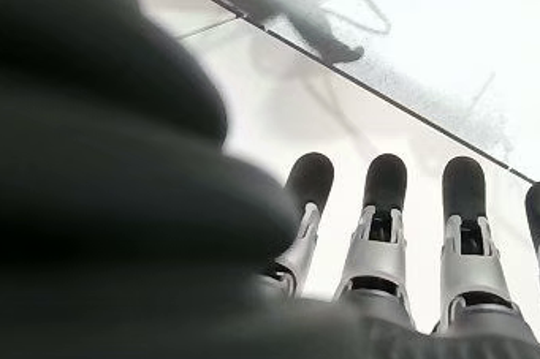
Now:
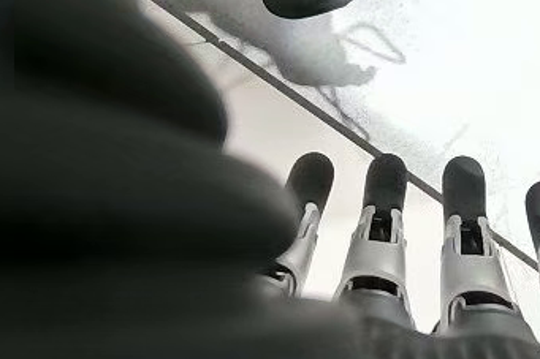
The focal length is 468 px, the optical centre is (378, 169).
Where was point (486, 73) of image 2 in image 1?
[509, 21]
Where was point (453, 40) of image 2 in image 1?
out of view
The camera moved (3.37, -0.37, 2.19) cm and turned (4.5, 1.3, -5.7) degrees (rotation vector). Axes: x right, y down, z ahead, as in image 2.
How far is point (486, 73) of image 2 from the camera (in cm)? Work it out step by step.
Match in image 1: (509, 21)
Lens distortion: small
Corrected for the turn = (509, 21) rotated by (-4.5, -1.3, 5.7) degrees = (507, 74)
Shift in x = 507 - 486 = 21 px
Pixels from centre = 507 - 378 = 129 px
Depth = (focal length * move right - pixels from centre * move ahead) / shift = (468 * 3.37 - 129 * 2.19) / 21 = (1577.16 - 282.51) / 21 = 1294.65 / 21 = 61.7 cm
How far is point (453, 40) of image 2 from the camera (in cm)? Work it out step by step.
Match in image 1: out of view, so can't triangulate
Depth ≈ 60.5 cm
